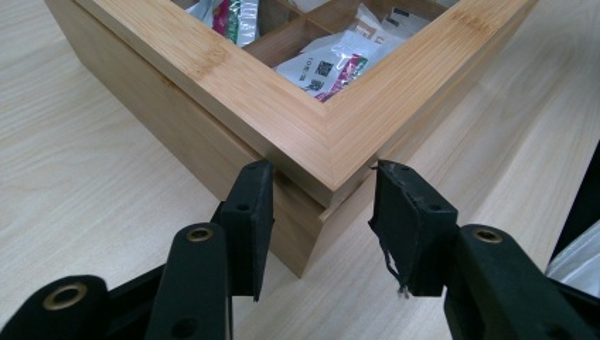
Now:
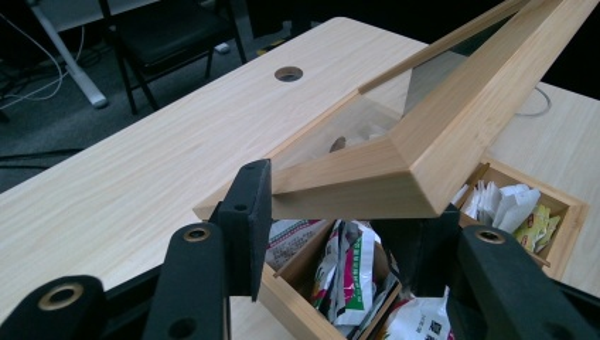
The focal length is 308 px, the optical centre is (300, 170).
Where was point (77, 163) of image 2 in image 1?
out of view
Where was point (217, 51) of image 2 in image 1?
out of view
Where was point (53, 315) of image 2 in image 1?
on the gripper
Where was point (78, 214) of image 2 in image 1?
out of view
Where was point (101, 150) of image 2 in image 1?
out of view
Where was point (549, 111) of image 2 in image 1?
out of view
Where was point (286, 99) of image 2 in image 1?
out of view
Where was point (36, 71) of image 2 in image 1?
out of view
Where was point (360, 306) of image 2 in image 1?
hidden
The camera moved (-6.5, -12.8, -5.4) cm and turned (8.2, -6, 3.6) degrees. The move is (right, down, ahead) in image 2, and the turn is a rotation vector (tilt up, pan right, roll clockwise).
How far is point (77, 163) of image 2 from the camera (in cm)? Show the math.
Match in image 1: out of view, so can't triangulate
Estimated depth ≈ 40.7 cm
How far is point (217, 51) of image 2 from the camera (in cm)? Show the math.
Match in image 1: out of view, so can't triangulate
Estimated depth ≈ 182.1 cm
